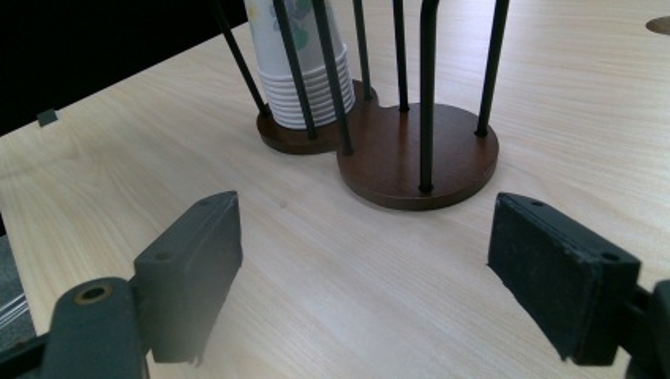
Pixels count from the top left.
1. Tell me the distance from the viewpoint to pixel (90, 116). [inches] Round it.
Maybe 16 inches.
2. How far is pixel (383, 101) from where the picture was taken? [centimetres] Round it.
I'd say 31 centimetres.
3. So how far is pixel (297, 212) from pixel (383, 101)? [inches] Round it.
approx 6 inches
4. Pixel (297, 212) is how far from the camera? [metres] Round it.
0.22 metres or so.
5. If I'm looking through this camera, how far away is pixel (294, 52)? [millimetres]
About 220 millimetres from the camera.
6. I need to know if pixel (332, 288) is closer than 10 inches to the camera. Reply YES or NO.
YES
